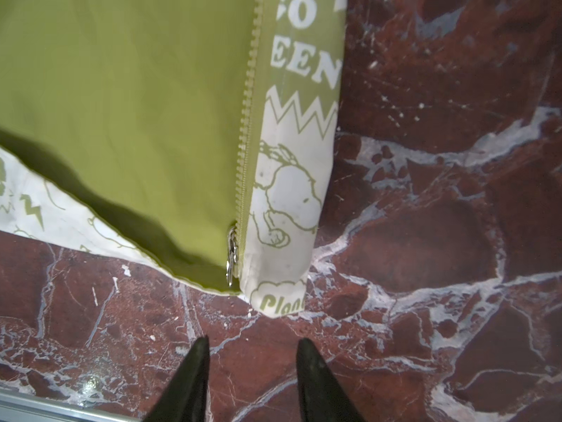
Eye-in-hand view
Prompt: Let me know the depth of pixel (271, 293). Tell me briefly.
Response: Roughly 117 mm from the viewpoint.

Prompt: Let me know the depth of pixel (407, 341). Tell me briefly.
Response: Roughly 171 mm from the viewpoint.

Prompt: Let me know the depth of pixel (360, 391). Tell me briefly.
Response: Roughly 186 mm from the viewpoint.

